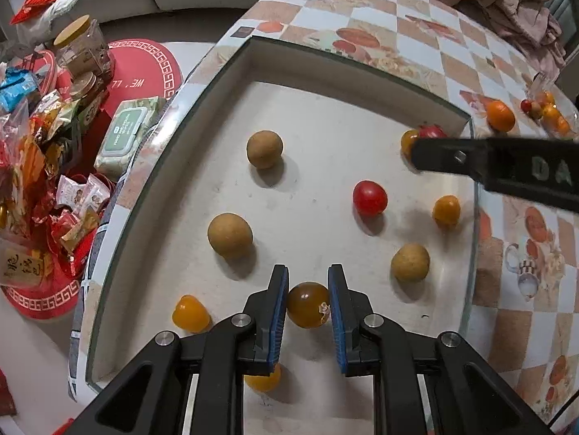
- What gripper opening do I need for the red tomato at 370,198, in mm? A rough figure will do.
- ~23 mm
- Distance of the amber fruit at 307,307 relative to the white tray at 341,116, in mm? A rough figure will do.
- ~151 mm
